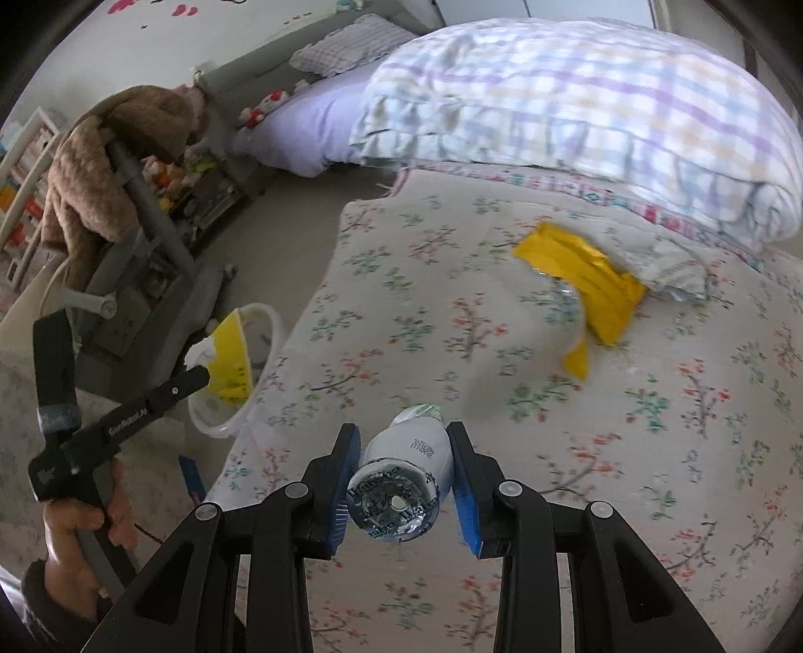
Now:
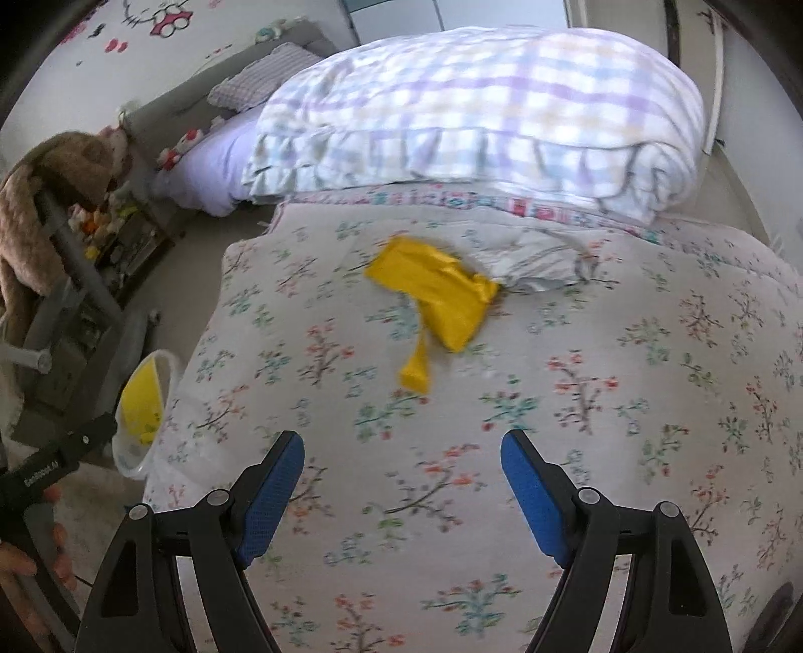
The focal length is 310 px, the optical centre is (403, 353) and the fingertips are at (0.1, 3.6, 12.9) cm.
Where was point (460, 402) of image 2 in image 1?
[608, 393]
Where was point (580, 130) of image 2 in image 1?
[715, 157]
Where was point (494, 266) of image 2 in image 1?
[642, 269]
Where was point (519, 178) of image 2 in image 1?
[658, 188]
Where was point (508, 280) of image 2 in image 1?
[655, 285]
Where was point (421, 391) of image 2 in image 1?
[579, 377]
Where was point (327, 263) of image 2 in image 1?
[469, 236]
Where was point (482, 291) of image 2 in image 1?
[630, 290]
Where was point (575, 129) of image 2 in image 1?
[711, 155]
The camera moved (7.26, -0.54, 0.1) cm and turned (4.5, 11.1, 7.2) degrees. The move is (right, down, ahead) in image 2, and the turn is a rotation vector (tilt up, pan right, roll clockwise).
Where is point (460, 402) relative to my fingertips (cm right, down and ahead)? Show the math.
In image 1: (608, 393)
Lens distortion: too large to triangulate
Estimated depth ≈ 20.4 cm
Right of the camera = (x - centre x) * depth / focal length = (460 - 403) * 20.4 / 310 = 3.8 cm
Down from the camera = (y - centre y) * depth / focal length = (402 - 353) * 20.4 / 310 = 3.2 cm
Offset = (right, down, depth) - fingertips = (3.8, 3.2, 20.4) - (0.1, 3.6, 12.9) = (3.7, -0.4, 7.5) cm
Would closing now pinch that exact spot? no
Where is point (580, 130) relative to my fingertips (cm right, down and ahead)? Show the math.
In image 1: (715, 157)
Lens distortion: too large to triangulate
Estimated depth ≈ 17.3 cm
Right of the camera ≈ 14.5 cm
Down from the camera ≈ -18.3 cm
Offset = (right, down, depth) - fingertips = (14.5, -18.3, 17.3) - (0.1, 3.6, 12.9) = (14.4, -21.9, 4.4) cm
Would closing now pinch that exact spot? no
